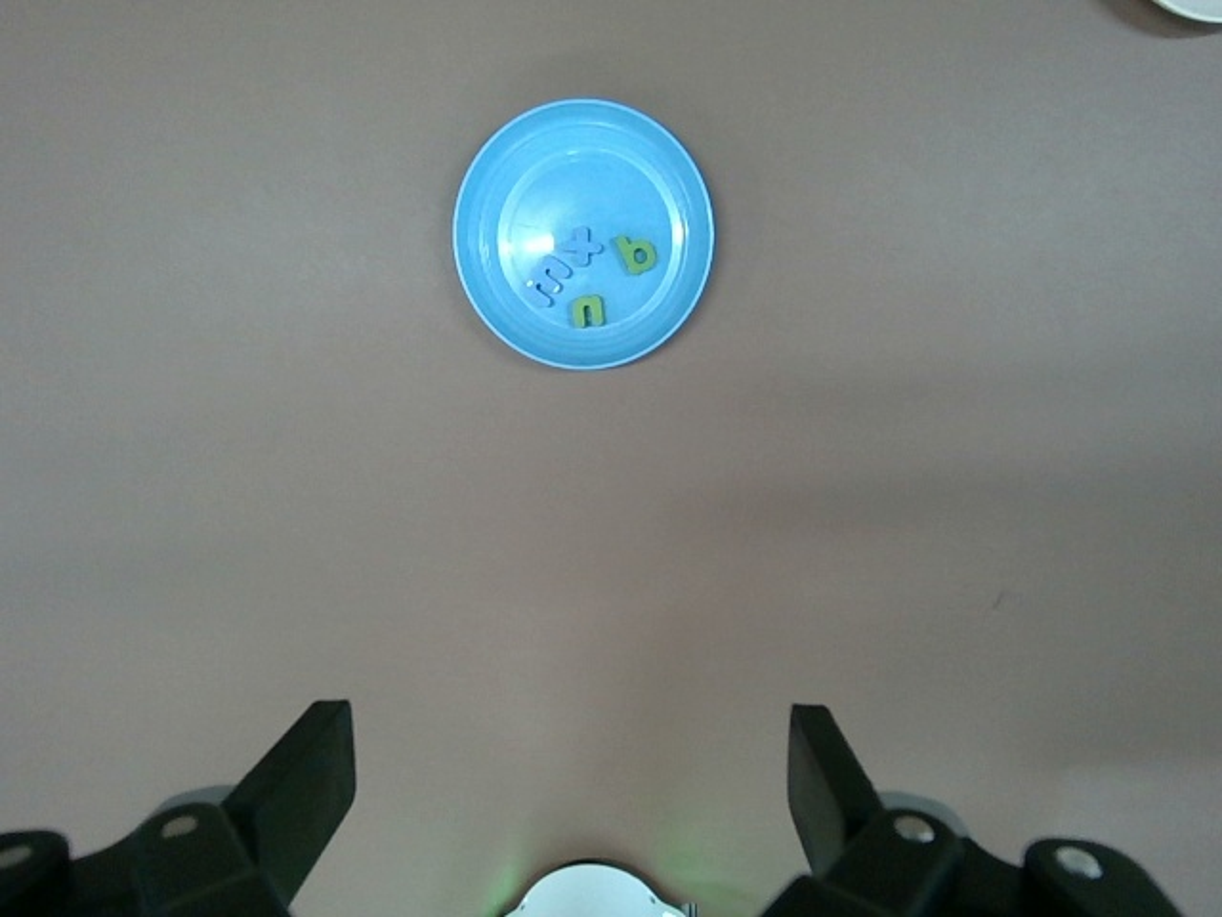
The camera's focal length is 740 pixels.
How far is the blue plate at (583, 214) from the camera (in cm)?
55.0
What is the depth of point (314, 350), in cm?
60.7
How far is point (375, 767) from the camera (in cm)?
69.0
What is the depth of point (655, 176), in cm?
56.7
